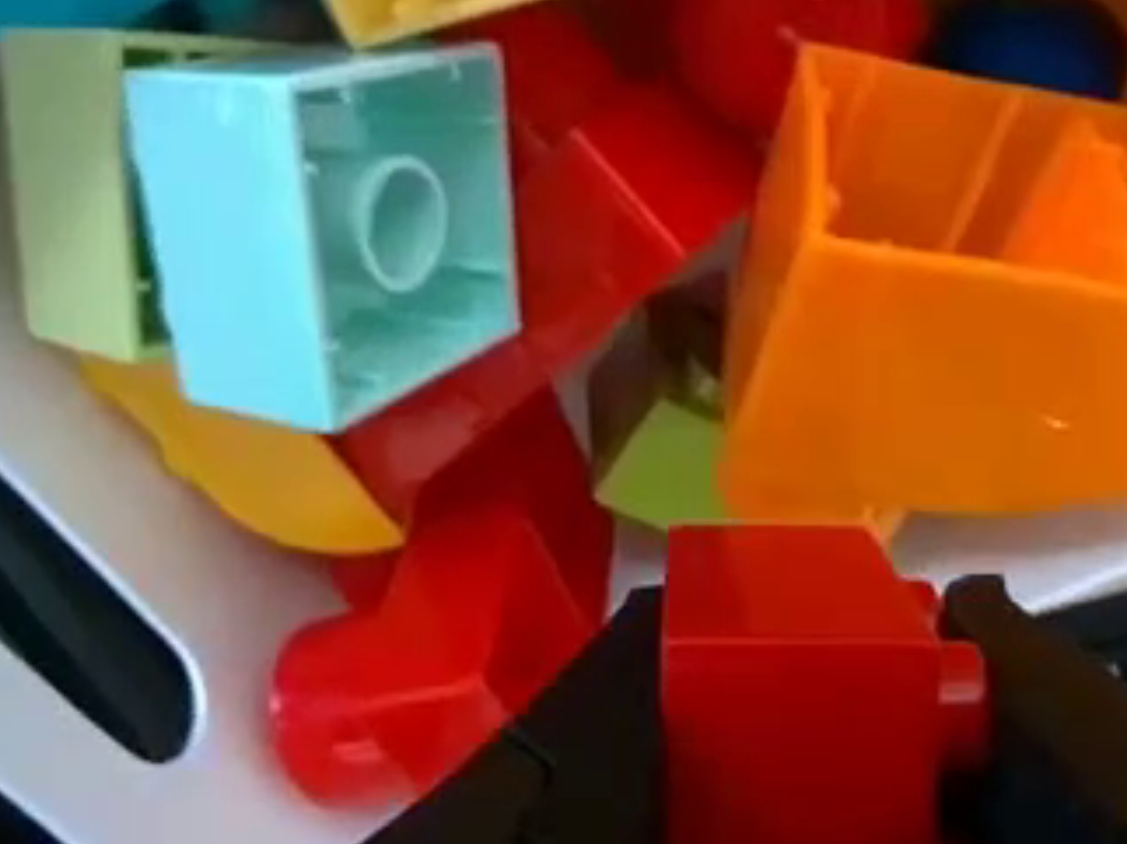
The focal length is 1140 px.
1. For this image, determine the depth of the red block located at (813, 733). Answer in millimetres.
About 78 mm.
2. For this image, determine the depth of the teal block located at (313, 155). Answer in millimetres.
About 100 mm.
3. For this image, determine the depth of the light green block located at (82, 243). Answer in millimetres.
About 112 mm.
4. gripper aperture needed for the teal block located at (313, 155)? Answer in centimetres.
About 3.6 cm.
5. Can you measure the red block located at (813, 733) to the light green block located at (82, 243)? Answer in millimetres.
About 86 mm.
